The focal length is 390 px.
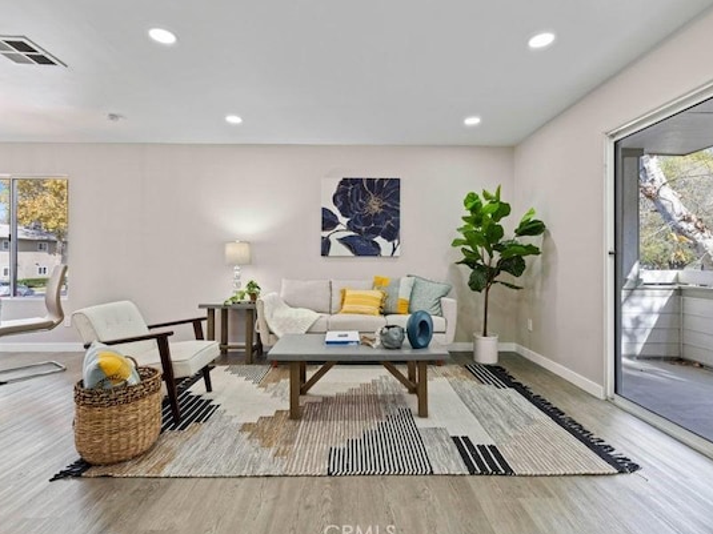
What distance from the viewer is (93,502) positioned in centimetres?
183

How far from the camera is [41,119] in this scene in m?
4.02

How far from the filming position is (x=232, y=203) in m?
4.89

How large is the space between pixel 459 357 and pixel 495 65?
302cm

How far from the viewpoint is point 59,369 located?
400 centimetres

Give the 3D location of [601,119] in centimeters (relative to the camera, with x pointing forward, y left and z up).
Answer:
(313, -201, 121)

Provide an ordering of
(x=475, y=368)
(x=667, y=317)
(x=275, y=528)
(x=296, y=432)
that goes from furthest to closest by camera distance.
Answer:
(x=475, y=368)
(x=667, y=317)
(x=296, y=432)
(x=275, y=528)

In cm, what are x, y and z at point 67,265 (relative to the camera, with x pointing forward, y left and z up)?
(450, 331, 2)

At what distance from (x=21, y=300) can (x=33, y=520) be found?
4.15 meters

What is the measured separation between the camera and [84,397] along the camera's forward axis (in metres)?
2.15

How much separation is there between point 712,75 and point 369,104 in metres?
2.41

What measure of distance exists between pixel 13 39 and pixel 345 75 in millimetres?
2222

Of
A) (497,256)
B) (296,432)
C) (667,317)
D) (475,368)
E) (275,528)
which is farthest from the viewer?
(497,256)

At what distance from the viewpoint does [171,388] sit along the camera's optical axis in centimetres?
263

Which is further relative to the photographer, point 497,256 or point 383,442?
point 497,256

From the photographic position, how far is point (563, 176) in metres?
3.71

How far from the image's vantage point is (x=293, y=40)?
8.40 ft

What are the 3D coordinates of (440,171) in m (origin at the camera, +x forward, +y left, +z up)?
(4.87, -1.07, 1.22)

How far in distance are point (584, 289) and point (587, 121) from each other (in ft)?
4.82

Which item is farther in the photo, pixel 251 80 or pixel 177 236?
pixel 177 236

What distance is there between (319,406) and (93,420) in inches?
55.8

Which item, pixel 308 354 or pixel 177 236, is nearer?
pixel 308 354

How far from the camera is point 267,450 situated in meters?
2.27
